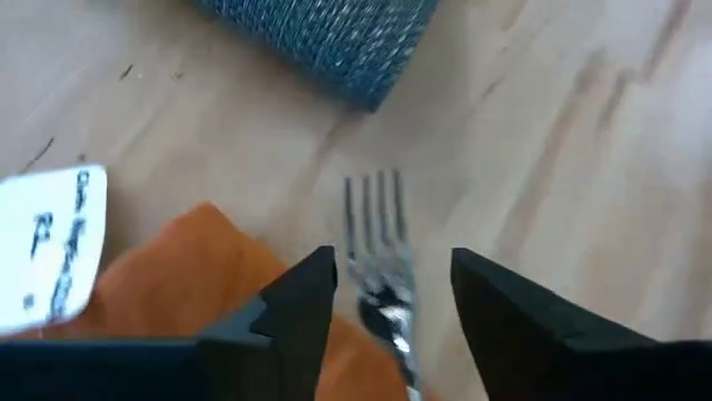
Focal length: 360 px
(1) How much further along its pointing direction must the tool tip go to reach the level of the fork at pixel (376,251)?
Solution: 3.4 cm.
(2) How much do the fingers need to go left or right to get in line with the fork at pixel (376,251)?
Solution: Left: 0.3 cm.
